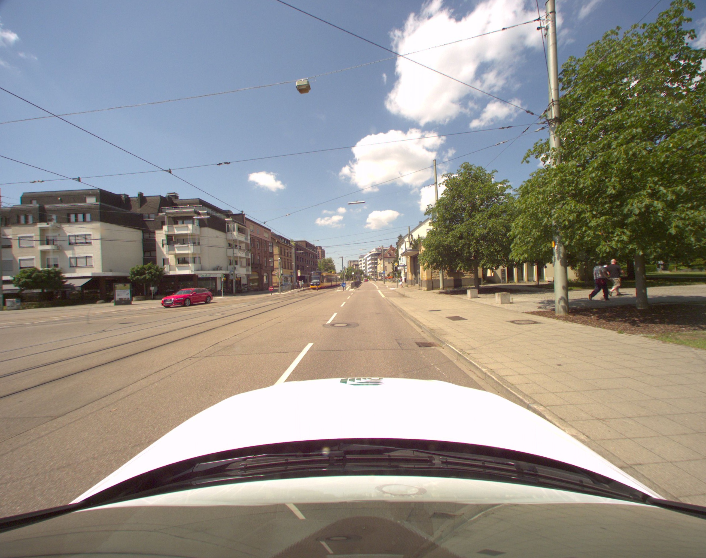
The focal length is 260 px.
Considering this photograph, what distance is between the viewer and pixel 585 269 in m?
26.4

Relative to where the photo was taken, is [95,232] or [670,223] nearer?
[670,223]

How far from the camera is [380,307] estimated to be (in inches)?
564

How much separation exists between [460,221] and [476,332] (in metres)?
14.2

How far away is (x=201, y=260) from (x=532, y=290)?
40.6 metres

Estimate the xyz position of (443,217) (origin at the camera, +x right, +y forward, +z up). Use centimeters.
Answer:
(630, 1957, 439)

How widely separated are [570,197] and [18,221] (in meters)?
54.9

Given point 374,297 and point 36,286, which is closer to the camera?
point 374,297

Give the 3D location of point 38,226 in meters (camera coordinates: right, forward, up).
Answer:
(-39.34, 32.52, 6.22)

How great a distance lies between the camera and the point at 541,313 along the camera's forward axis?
9.44 metres

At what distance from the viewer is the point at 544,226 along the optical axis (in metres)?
9.31

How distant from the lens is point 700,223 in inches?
201

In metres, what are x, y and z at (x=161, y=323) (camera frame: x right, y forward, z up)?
(-8.91, 11.98, -2.06)

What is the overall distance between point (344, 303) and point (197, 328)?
349 inches

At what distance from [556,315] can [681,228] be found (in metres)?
3.85

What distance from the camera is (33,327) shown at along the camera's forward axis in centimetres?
1298

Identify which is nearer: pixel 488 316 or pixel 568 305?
pixel 488 316

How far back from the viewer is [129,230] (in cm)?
3735

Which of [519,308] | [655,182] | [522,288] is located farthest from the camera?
[522,288]

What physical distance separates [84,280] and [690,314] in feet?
157

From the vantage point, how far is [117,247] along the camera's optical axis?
35.4m

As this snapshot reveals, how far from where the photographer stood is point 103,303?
3089 cm

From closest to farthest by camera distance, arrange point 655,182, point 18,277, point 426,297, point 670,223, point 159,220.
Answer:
1. point 670,223
2. point 655,182
3. point 426,297
4. point 18,277
5. point 159,220
